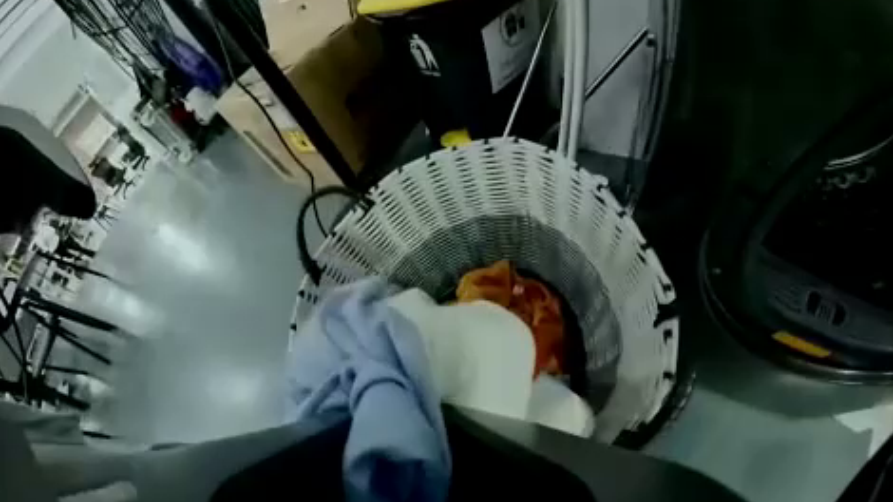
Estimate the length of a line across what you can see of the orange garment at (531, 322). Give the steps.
True size: about 20.9 cm
Edge pixels: (476, 270), (563, 352)
Size in pixels = sqrt((563 - 476)^2 + (352 - 270)^2) = 120 px
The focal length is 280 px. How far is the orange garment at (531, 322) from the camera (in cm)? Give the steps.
Depth = focal length * true size / size in pixels = 280 * 20.9 / 120 = 48.8 cm
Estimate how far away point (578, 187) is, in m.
0.30
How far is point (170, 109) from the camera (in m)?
1.96
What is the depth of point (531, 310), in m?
0.49
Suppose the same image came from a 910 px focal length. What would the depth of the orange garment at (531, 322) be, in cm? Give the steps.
Depth = focal length * true size / size in pixels = 910 * 20.9 / 120 = 158.5 cm
